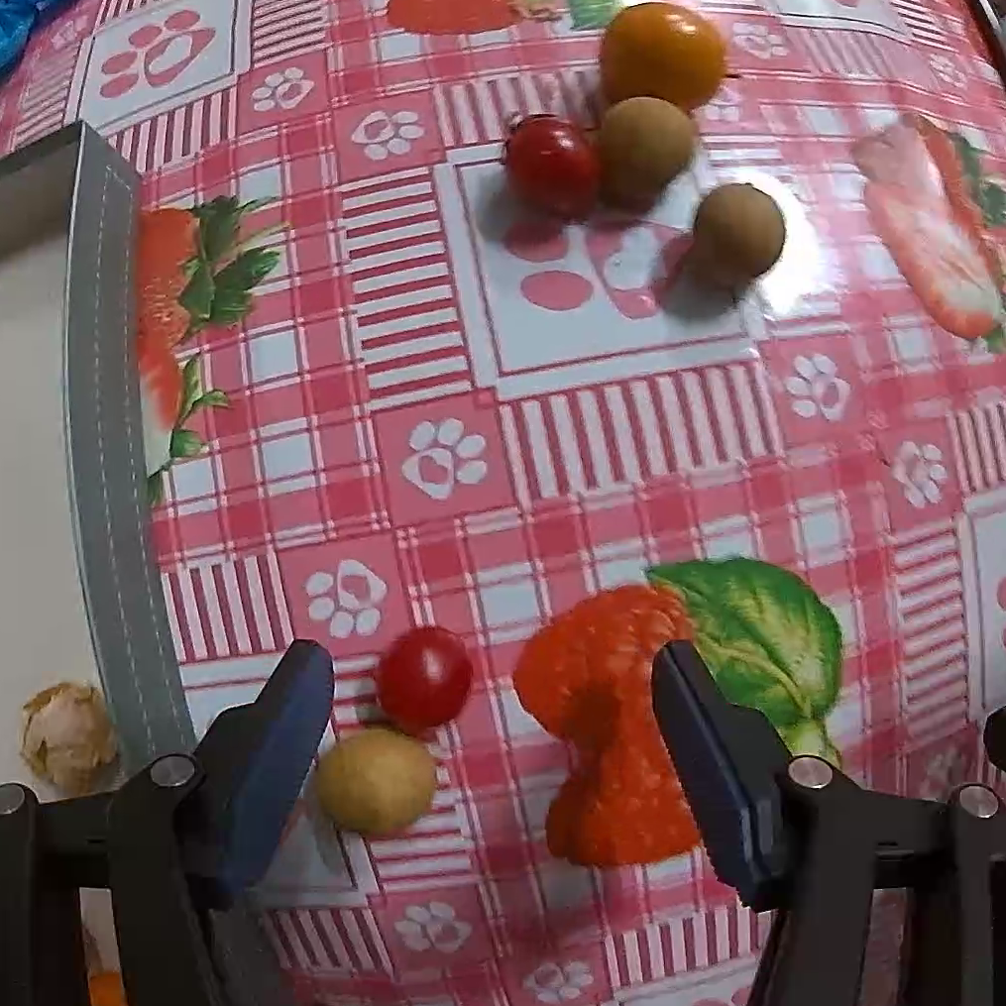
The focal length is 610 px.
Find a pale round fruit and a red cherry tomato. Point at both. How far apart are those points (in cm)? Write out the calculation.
Pale round fruit: pixel (373, 778), depth ≈ 11.8 cm
Red cherry tomato: pixel (422, 675), depth ≈ 12.4 cm
Gap in the image plane ≈ 2.5 cm
Depth gap = 12.4 − 11.8 = 0.6 cm
Total distance = √(gap in the image plane² + depth gap²) = √(2.5² + 0.6²) = 2.6 cm
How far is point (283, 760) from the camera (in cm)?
8.5
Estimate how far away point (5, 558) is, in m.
0.138
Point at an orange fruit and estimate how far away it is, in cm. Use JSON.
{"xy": [659, 49], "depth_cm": 12.2}
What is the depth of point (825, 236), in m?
0.146
